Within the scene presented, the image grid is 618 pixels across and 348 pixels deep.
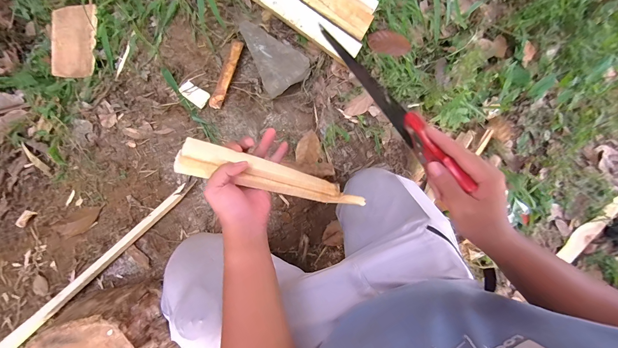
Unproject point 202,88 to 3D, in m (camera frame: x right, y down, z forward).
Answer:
(-0.262, -0.211, 0.687)

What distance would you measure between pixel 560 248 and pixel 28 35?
2.18m

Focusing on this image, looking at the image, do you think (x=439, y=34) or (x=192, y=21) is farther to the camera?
(x=439, y=34)

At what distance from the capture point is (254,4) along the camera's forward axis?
681 millimetres

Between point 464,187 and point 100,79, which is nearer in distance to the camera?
point 464,187

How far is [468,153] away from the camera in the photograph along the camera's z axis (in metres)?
0.34

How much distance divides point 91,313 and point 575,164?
5.398ft

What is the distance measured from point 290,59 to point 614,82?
51.02 inches

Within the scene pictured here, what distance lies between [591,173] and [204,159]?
5.026ft

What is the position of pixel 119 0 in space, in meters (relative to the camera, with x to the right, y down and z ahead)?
(-0.464, -0.425, 0.684)

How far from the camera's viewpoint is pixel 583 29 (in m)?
0.88

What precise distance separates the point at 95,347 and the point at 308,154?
552 mm

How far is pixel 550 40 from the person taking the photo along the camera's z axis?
0.90 m

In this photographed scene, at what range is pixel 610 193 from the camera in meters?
1.15

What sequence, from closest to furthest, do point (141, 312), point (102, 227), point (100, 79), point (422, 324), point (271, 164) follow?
point (422, 324)
point (271, 164)
point (141, 312)
point (102, 227)
point (100, 79)

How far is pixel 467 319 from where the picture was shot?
0.32m

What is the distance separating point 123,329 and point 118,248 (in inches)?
8.32

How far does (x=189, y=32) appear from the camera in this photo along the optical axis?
26.91 inches

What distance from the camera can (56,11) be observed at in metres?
0.77

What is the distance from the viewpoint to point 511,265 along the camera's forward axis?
338mm

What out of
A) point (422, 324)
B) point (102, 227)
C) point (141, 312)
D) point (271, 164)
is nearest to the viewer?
point (422, 324)

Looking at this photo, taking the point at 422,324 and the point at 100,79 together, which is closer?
the point at 422,324

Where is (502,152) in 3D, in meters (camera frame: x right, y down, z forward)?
(0.694, -0.079, 1.000)
